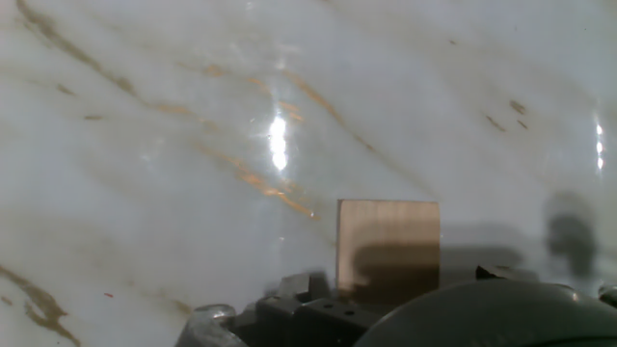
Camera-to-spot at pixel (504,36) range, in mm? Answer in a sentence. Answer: In camera coordinates, the spot at pixel (504,36) has a depth of 266 mm.
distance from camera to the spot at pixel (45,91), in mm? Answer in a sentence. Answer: In this image, the depth of the spot at pixel (45,91) is roughly 265 mm.
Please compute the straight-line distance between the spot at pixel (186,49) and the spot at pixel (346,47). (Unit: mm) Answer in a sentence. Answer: The estimated distance from the spot at pixel (346,47) to the spot at pixel (186,49) is 97 mm.
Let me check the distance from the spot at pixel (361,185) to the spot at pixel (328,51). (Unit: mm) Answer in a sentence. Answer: A string stretched from the spot at pixel (361,185) to the spot at pixel (328,51) would measure 84 mm.
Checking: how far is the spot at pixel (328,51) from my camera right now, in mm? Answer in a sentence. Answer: The distance between the camera and the spot at pixel (328,51) comes out to 266 mm.
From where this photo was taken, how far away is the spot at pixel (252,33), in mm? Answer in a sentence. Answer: The image puts the spot at pixel (252,33) at a depth of 267 mm.
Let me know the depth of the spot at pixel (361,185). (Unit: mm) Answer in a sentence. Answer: The spot at pixel (361,185) lies at roughly 262 mm from the camera.
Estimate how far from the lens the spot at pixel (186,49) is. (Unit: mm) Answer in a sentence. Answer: In camera coordinates, the spot at pixel (186,49) has a depth of 266 mm.
